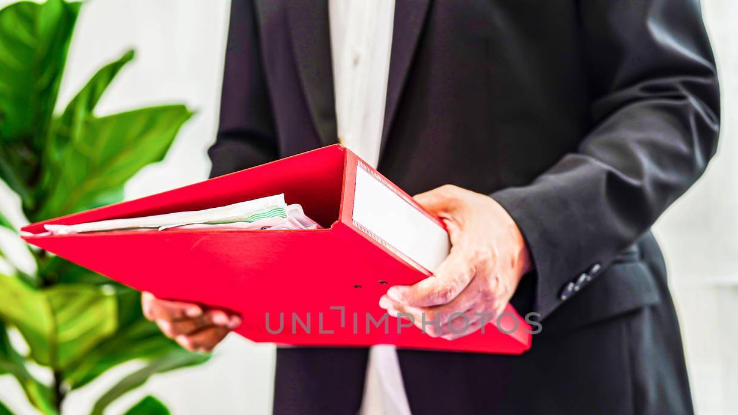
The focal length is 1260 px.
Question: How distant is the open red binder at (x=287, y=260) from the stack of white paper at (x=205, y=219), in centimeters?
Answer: 7.2 cm

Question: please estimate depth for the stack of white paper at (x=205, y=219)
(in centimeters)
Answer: 83.6 cm

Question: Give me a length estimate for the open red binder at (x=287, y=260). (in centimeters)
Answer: 35.5 cm

